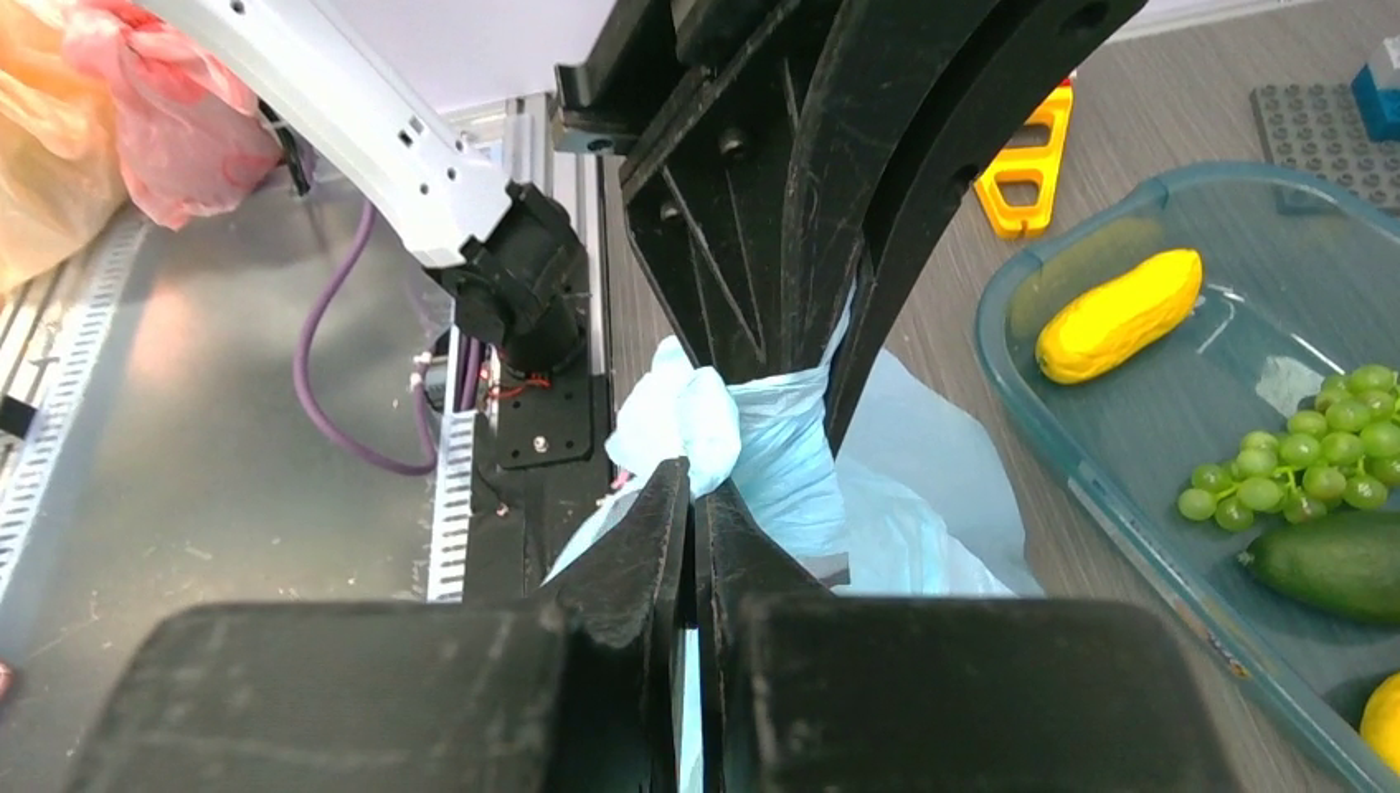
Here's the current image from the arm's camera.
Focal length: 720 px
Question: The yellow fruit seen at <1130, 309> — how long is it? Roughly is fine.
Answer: approx. 12 cm

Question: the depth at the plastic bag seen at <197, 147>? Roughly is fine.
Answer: approx. 64 cm

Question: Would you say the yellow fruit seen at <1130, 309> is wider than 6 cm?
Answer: no

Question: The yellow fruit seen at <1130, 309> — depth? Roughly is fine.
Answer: approx. 45 cm

